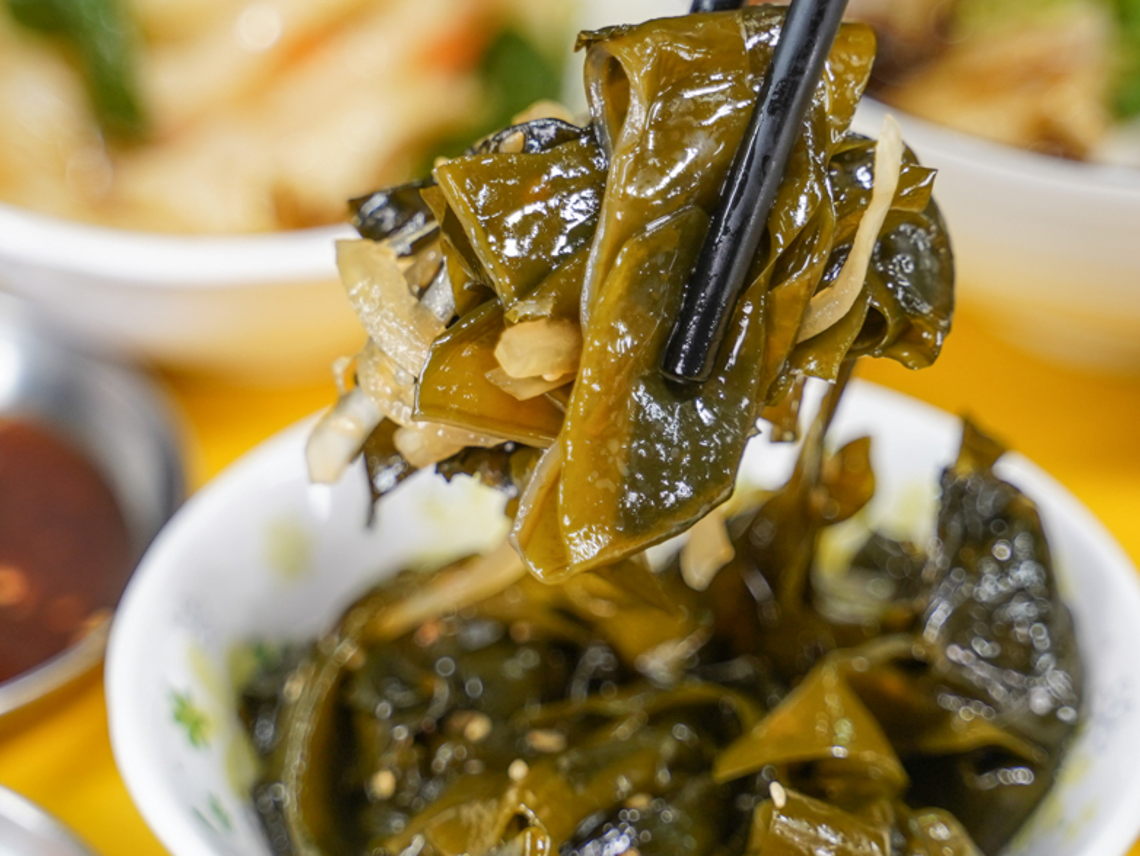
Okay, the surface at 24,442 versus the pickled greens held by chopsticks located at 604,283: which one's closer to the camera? The pickled greens held by chopsticks located at 604,283.
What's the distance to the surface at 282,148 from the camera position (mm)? Roughly 326 millimetres.
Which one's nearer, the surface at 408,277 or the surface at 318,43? The surface at 408,277.
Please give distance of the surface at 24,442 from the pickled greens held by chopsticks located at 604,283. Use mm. Roughly 135 millimetres.
